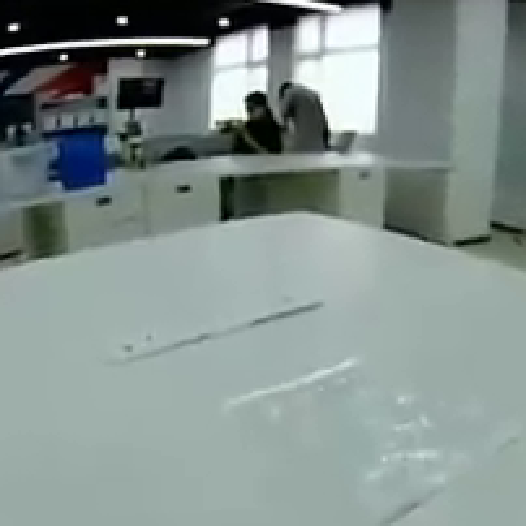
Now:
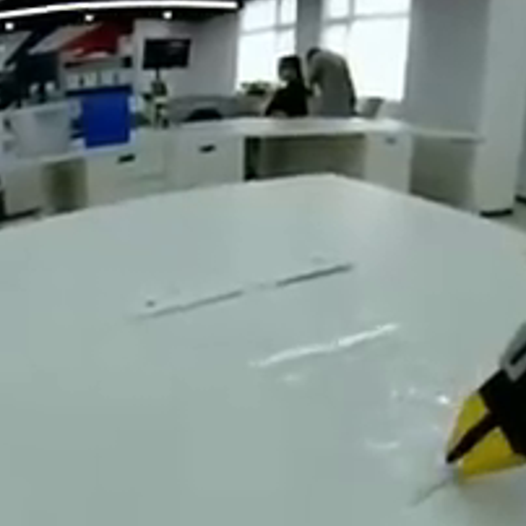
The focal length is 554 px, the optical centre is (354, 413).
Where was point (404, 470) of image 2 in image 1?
[378, 496]
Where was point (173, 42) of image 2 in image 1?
[146, 82]
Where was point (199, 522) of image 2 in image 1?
out of view
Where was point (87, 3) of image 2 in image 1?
[62, 43]
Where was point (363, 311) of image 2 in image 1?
[336, 345]
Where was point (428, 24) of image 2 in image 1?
[397, 55]
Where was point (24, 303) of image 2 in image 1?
[9, 347]
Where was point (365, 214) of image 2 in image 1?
[341, 252]
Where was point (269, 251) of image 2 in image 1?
[244, 290]
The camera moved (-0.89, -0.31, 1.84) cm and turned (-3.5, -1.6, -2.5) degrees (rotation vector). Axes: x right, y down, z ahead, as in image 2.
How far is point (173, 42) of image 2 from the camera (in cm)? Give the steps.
Match in image 1: (146, 82)
Lens distortion: too large to triangulate
Depth ≈ 417.0 cm
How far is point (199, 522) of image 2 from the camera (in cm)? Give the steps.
Match in image 1: out of view, so can't triangulate
Depth ≈ 31.6 cm
